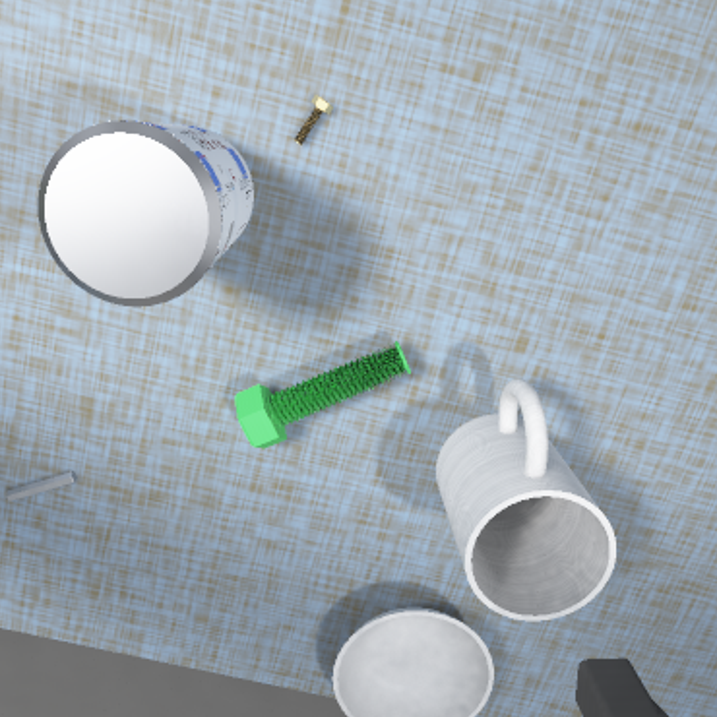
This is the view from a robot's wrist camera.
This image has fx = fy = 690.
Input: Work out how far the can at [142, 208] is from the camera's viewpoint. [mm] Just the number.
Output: 241
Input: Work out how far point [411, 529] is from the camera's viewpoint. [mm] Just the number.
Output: 424
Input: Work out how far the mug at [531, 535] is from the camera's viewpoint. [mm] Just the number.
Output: 397
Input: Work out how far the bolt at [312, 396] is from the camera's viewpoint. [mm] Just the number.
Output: 370
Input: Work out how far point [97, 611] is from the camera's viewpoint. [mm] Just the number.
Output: 433
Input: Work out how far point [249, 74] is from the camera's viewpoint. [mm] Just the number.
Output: 342
